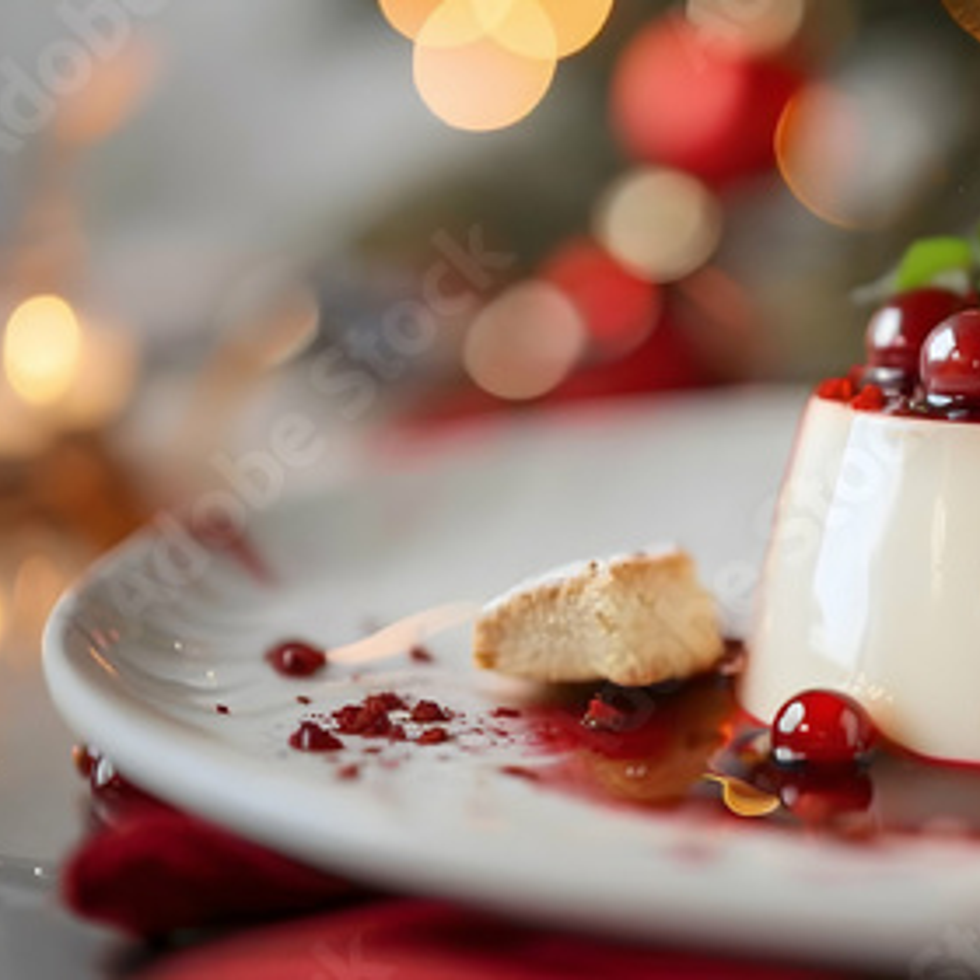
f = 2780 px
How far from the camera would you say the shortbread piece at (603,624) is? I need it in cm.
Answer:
35.9 cm
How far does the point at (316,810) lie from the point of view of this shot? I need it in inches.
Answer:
11.1 in
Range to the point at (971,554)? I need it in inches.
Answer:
13.3 in
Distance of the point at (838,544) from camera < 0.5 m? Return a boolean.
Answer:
true
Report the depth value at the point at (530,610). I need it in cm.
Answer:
35.9 cm
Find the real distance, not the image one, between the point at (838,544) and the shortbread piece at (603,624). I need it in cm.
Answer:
3.4 cm
